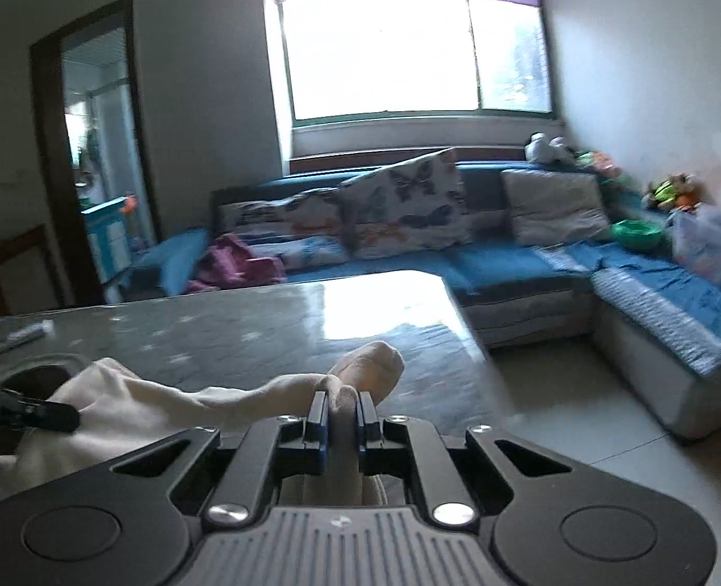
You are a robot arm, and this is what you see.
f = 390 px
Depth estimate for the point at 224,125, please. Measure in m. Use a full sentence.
The estimated depth of the point at 224,125 from the camera is 1.837 m.
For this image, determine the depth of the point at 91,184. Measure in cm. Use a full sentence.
The camera is separated from the point at 91,184 by 296.7 cm.
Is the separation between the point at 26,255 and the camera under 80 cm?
Nope.
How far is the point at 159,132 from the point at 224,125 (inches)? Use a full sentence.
The Euclidean distance from the point at 159,132 to the point at 224,125 measures 15.1 in.
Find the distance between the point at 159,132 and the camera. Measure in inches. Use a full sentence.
Measured from the camera, the point at 159,132 is 70.7 in away.
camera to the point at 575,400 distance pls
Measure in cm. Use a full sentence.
The point at 575,400 sits 121.8 cm from the camera.
